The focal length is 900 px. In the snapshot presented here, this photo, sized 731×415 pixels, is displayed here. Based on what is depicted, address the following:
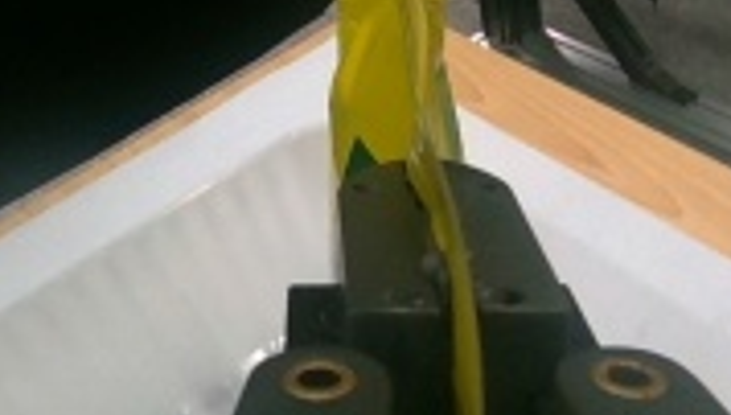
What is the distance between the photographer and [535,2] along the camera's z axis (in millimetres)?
1606

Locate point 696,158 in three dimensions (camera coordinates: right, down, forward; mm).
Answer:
(167, -25, 456)

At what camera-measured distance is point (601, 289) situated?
384 millimetres

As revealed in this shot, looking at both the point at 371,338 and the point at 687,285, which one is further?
the point at 687,285

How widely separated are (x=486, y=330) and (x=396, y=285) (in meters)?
0.010

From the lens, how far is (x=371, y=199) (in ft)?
0.344

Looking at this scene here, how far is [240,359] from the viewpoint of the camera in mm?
386

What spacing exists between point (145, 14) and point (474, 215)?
53.27 inches

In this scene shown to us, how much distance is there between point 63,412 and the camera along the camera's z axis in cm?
34.8

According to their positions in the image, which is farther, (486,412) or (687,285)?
(687,285)

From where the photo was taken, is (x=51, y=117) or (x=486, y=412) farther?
(x=51, y=117)

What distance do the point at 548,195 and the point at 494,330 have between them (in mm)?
363

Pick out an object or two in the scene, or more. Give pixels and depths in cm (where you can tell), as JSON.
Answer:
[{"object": "tub", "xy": [67, 388], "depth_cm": 34.5}, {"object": "pouch", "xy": [388, 51]}]

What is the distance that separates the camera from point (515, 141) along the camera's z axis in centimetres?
46.4

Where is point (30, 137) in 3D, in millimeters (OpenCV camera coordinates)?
(-520, -109, 1367)

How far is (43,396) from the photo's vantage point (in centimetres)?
34.1

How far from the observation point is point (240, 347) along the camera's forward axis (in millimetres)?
383

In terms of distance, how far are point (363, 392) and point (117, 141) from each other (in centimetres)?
147.4
